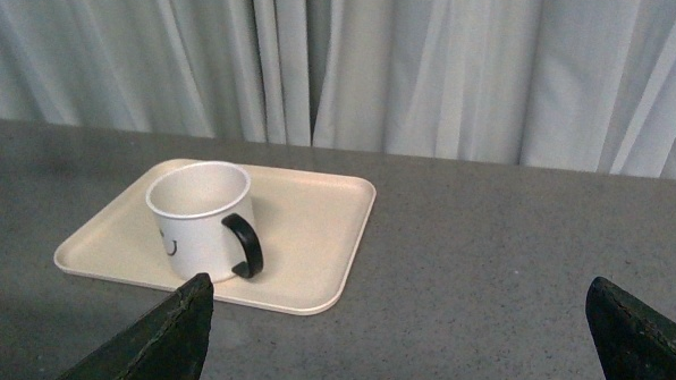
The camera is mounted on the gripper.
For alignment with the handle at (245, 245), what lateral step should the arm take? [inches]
4.4 inches to the left.
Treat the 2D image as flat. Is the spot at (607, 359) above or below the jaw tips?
In the 2D image, the spot at (607, 359) is below the jaw tips.
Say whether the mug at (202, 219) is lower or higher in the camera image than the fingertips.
The mug at (202, 219) is higher in the camera image.
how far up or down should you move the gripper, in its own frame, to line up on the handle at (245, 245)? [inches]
It's 6.7 inches down.
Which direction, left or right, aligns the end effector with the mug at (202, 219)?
Left!
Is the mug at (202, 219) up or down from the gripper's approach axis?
For pointing at the mug at (202, 219), the required vertical shift in the gripper's own frame is down.
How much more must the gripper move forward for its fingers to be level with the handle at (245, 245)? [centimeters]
Around 23.9 centimeters forward.
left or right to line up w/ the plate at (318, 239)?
Pretty sure it's left.
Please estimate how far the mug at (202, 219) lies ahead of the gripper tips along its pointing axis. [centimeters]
24.2 centimeters in the pointing direction.
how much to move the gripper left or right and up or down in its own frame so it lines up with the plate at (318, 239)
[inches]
It's 2.3 inches to the left and 8.9 inches down in the gripper's frame.
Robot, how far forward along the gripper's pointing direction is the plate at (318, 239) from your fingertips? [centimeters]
Approximately 32.2 centimeters.
